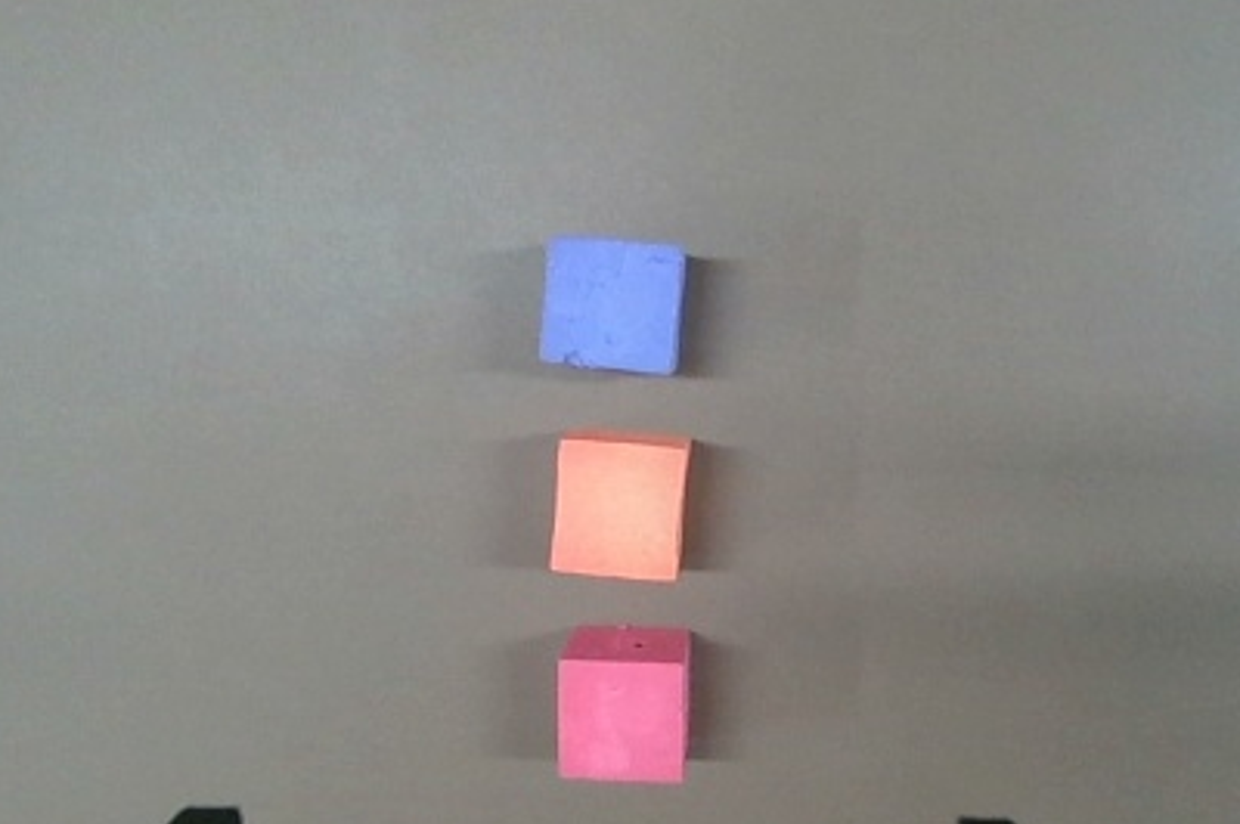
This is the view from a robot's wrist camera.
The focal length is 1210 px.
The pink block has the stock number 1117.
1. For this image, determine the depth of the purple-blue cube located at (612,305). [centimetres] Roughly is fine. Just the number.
55
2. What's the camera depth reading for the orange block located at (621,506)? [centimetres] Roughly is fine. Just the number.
56
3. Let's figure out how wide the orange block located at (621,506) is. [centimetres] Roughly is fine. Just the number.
6
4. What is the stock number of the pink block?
The pink block's stock number is 1117.
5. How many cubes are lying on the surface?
Three cubes
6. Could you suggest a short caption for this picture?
Colourful blocks in a row
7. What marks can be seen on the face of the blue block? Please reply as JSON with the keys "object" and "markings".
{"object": "blue block", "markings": "small dents and scuffs, with a chipped patch near the lower left edge"}
